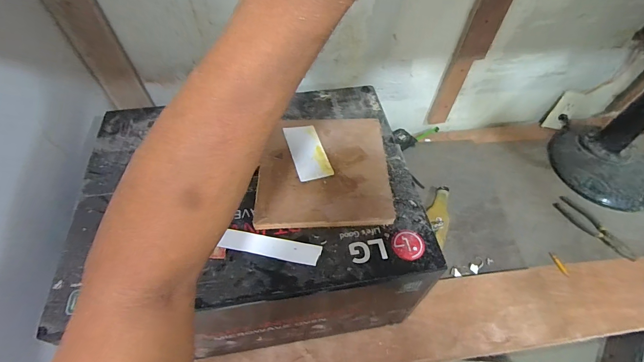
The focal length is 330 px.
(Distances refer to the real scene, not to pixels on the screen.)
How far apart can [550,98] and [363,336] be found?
2.882 feet

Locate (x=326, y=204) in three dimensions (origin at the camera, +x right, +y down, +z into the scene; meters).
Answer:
(0.008, 0.037, 0.515)

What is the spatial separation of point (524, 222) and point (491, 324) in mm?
315

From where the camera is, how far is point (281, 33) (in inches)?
7.59

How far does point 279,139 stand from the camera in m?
0.591

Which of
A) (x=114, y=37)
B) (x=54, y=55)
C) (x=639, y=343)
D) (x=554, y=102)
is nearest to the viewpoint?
(x=54, y=55)

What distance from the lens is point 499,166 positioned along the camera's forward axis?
997 mm

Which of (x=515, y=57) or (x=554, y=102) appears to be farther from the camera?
(x=554, y=102)

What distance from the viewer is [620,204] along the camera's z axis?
87.9 centimetres

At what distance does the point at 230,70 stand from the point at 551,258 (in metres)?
0.902

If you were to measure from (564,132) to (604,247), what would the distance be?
0.361 meters

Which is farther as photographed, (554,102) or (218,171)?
(554,102)

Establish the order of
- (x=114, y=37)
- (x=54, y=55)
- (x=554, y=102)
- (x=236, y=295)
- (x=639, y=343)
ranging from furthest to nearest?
(x=639, y=343), (x=554, y=102), (x=114, y=37), (x=54, y=55), (x=236, y=295)

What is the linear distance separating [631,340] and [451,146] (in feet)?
3.736

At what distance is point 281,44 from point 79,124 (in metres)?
0.650

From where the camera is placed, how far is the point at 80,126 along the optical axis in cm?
66.3

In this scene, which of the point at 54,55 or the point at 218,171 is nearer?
the point at 218,171

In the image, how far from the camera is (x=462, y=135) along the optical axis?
1.044 metres

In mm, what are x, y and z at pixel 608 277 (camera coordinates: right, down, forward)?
(695, 234, 801)

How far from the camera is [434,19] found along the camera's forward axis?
0.733 m

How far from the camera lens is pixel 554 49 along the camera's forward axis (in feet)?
2.847

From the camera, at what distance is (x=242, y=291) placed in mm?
445

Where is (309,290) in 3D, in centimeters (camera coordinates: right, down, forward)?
(-1.7, 15.0, 45.8)
